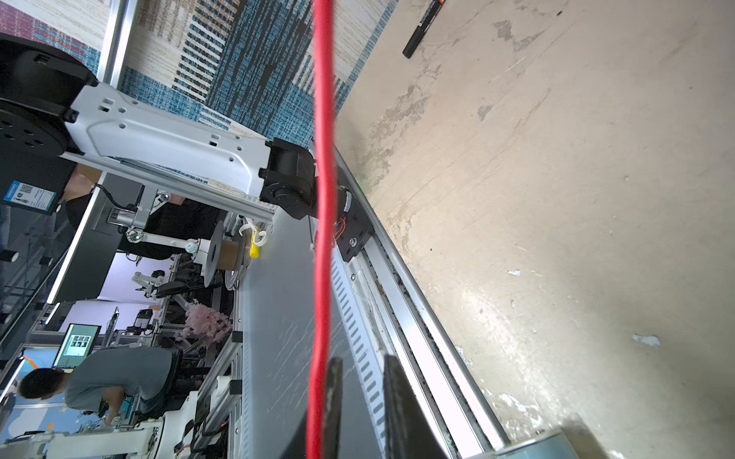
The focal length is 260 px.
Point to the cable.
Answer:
[324,199]

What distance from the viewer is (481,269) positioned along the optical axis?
0.779ft

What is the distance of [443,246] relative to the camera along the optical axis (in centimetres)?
27.7

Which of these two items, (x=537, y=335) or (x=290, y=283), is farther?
(x=290, y=283)

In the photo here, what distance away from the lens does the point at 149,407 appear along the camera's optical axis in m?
2.10

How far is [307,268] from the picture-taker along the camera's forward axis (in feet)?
1.65

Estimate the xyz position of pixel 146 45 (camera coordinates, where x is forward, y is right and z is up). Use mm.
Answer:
(493, -414, 324)

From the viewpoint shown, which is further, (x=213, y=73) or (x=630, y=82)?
(x=213, y=73)

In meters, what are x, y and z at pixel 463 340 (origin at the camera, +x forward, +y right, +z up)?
(0.233, 0.089, -0.097)

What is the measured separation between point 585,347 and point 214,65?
0.71 meters

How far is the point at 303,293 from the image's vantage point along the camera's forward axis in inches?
19.10

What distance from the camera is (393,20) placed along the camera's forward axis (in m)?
0.51

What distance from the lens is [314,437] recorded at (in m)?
0.06

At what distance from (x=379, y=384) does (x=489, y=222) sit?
0.20 m

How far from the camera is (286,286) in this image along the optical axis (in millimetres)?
554

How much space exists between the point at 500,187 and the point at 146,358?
2864 millimetres

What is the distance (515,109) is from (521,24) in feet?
0.32
